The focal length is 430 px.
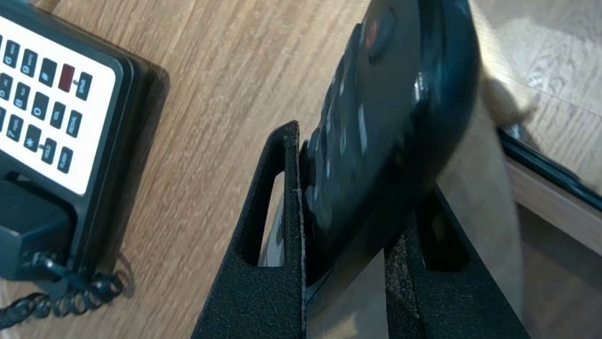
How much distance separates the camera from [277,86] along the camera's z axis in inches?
8.88

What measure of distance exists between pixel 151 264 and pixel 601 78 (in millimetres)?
701

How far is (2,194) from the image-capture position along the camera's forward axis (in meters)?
0.25

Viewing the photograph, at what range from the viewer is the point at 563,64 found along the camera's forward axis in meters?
0.67

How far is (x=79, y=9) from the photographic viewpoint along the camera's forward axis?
0.917 ft

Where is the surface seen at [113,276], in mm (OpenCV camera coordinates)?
(-121, 69, 283)

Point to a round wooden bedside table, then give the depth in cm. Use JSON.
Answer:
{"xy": [225, 40], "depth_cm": 23.5}

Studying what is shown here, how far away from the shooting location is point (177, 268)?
26.6 centimetres

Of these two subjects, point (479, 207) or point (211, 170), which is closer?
point (479, 207)

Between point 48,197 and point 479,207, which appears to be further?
point 48,197

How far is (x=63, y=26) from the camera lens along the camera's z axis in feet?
0.81

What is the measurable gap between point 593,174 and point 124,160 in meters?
0.70

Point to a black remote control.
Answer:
(397,74)

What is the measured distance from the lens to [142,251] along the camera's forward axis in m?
0.28

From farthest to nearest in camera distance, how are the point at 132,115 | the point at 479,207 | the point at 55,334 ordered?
the point at 55,334 > the point at 132,115 > the point at 479,207

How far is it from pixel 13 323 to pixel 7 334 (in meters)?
0.04

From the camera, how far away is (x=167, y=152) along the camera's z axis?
0.853 ft

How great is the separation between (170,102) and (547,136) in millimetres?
648

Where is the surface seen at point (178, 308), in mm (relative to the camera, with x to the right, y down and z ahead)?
(-75, 84, 270)
